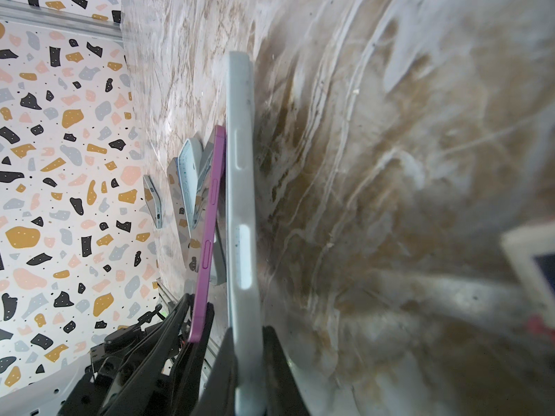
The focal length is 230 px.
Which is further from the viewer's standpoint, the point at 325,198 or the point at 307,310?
the point at 307,310

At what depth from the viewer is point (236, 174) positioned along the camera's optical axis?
9.1cm

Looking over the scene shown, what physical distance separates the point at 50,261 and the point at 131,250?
0.192m

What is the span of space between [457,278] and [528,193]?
1.14 inches

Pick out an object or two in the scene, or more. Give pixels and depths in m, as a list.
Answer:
- pale-blue silicone case [240, 144]: 0.096 m

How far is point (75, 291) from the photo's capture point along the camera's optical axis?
578mm

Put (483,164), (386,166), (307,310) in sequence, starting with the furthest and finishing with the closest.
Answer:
1. (307,310)
2. (386,166)
3. (483,164)

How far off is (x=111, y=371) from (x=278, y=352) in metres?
0.159

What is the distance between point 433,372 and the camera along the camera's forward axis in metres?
0.091

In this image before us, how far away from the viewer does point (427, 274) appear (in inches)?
3.46

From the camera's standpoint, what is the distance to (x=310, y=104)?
0.118 metres

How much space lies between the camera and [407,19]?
0.266ft

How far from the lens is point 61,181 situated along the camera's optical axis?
574mm

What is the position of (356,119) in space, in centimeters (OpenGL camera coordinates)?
(3.2, 3.4, -10.0)

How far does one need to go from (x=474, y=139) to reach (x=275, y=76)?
3.90 inches

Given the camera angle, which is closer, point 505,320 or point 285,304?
point 505,320

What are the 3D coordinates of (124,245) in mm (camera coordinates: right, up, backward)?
(-460, -104, -649)

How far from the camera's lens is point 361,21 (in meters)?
0.093
